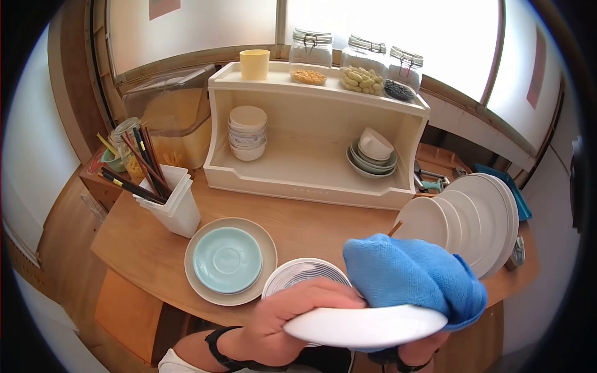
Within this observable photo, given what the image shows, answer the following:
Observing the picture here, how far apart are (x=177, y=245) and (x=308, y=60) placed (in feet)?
1.73

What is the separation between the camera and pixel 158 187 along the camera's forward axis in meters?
0.34

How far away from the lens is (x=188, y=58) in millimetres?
488

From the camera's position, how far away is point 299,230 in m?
0.42

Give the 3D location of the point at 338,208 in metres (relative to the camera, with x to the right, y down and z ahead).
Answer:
(0.113, 0.058, 0.468)

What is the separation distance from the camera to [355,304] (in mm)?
122

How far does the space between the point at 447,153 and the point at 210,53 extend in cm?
102.4

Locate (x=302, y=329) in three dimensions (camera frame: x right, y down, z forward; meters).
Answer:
(0.007, 0.108, 0.113)

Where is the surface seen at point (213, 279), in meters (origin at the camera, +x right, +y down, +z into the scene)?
(-0.155, 0.185, 0.318)

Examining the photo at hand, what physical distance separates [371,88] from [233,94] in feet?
1.41

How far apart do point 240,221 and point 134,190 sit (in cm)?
23.9

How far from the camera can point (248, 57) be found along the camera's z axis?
14.81 inches

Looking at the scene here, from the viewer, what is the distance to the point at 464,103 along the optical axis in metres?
0.47

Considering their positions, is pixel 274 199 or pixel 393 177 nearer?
pixel 274 199

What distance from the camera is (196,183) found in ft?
1.72

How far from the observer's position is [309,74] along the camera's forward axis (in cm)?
42.0

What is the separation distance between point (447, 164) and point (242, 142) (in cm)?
78.6

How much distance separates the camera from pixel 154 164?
32.2 centimetres

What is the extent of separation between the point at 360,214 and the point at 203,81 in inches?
22.80
